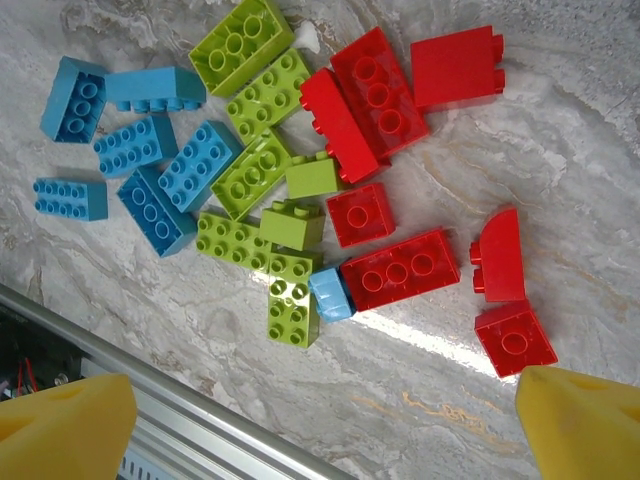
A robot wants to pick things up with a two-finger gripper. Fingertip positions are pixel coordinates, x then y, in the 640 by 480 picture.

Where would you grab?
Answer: [[75, 166], [78, 226]]

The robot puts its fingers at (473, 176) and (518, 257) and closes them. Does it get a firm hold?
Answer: No

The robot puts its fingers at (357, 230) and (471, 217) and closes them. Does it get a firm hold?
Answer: No

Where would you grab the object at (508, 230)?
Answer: [[490, 316], [495, 173]]

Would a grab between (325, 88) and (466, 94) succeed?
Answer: No

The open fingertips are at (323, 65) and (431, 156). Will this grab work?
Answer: Yes

